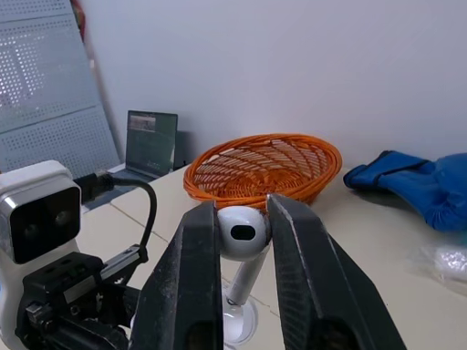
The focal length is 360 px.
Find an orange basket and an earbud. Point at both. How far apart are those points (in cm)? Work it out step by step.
Orange basket: at (243, 169), depth ≈ 72.8 cm
Earbud: at (243, 224), depth ≈ 9.6 cm
Gap across the image ≈ 5.9 cm
Depth gap = 72.8 - 9.6 = 63.2 cm
Distance = √(gap across the image² + depth gap²) = √(5.9² + 63.2²) = 63.5 cm
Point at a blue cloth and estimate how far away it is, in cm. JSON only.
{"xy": [455, 191], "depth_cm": 41.4}
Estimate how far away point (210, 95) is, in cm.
93.1
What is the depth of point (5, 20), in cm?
122.8
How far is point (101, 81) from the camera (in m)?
1.451
